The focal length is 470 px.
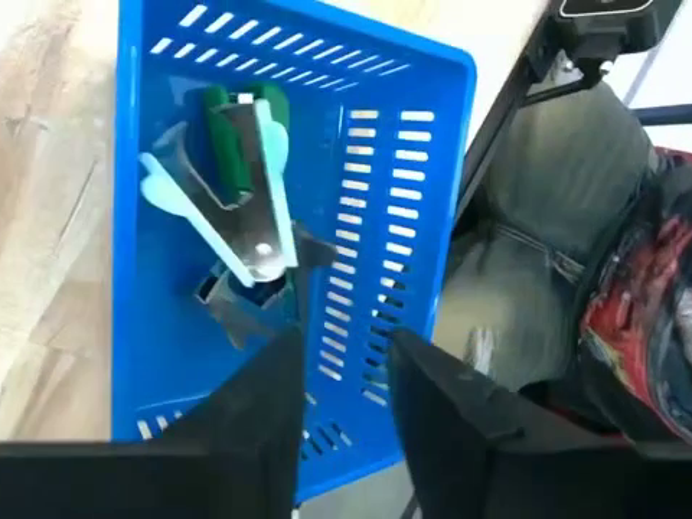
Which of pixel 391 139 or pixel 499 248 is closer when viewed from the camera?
pixel 391 139

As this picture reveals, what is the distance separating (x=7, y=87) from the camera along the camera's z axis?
0.397 ft

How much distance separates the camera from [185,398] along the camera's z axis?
18.7 centimetres

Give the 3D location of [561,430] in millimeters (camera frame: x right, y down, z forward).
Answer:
(28, 22, 63)

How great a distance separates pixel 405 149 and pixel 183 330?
11.0 cm

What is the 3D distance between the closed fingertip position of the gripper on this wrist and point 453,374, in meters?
0.034

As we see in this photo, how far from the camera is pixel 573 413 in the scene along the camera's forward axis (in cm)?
74.1

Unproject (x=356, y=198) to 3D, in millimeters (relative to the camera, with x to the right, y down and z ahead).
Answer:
(4, -25, 196)

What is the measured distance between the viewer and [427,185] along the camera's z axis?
168mm

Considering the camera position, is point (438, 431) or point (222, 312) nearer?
point (438, 431)

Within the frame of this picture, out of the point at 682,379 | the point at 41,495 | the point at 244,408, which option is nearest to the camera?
the point at 41,495

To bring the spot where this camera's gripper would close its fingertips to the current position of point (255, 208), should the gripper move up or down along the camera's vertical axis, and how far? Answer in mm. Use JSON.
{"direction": "up", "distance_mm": 35}

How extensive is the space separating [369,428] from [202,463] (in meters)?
0.168

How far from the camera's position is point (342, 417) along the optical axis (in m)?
0.197

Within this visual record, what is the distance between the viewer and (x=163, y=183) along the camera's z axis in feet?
0.420

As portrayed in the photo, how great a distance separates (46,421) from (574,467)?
0.171 m

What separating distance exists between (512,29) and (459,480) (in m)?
0.250

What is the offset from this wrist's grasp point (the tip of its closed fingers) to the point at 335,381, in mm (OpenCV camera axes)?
(-6, 34, 99)

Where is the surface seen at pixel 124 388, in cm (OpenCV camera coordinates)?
(-5.1, 3.0, 10.3)

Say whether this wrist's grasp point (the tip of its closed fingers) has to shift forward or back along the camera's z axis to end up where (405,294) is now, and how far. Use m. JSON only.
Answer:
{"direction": "forward", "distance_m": 0.069}

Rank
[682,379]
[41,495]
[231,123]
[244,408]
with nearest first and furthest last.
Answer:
[41,495] < [244,408] < [231,123] < [682,379]

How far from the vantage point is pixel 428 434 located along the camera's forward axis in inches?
3.18

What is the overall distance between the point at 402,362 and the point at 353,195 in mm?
116

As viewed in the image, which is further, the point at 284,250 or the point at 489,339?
the point at 489,339

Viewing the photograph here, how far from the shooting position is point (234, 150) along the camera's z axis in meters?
0.140

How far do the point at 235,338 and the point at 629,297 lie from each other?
62.4cm

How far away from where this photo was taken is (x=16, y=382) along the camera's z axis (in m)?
0.144
